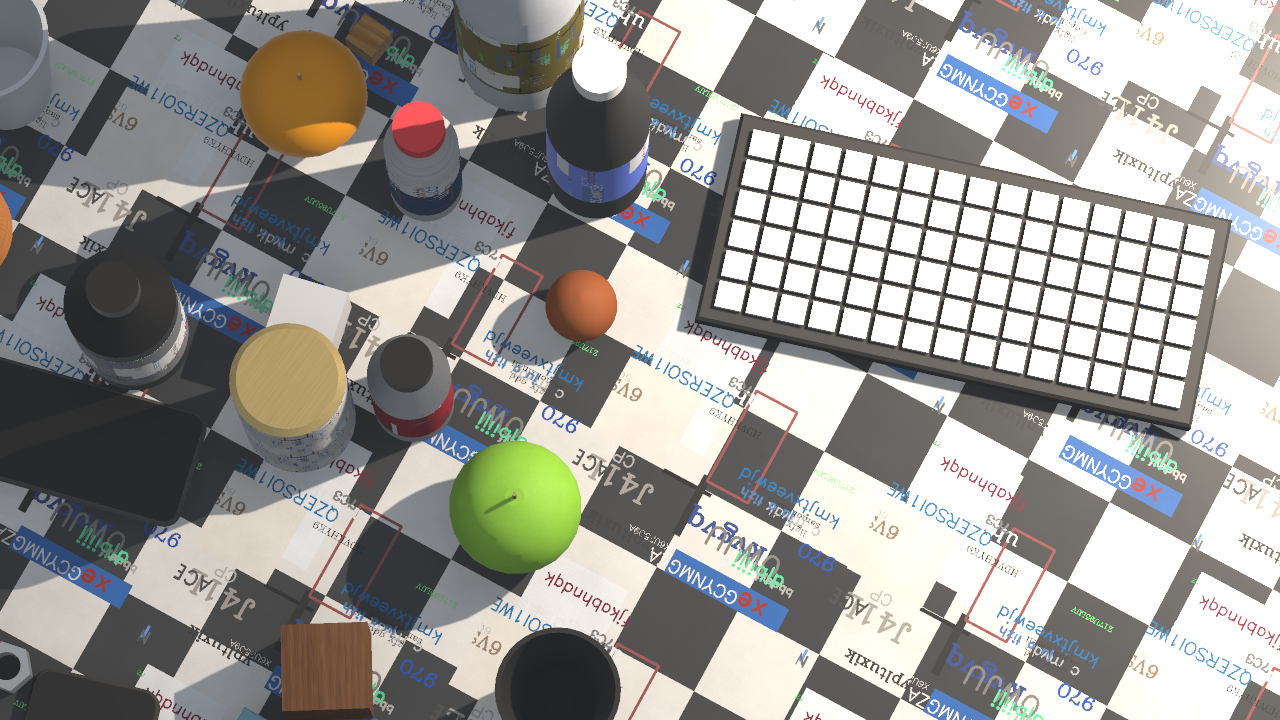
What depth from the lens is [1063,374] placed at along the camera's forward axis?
8.191 ft

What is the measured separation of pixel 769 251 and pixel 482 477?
0.228 metres

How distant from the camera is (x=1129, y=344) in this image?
8.215ft

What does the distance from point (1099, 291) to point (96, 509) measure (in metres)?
0.609

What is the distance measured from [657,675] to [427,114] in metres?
0.359

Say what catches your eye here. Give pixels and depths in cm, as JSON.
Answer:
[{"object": "can", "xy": [293, 397], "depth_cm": 237.9}]

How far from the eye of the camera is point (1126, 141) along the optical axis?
2.544 m

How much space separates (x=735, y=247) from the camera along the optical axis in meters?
2.511

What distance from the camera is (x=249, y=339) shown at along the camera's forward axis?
7.836 ft

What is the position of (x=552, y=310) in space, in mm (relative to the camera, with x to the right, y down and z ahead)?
(-52, -29, 2483)

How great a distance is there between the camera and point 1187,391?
8.199ft

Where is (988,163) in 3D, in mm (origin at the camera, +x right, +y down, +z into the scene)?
(210, -118, 2539)

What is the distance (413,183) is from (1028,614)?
1.451ft

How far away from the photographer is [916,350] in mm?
2499

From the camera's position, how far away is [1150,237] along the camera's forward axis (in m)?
2.517
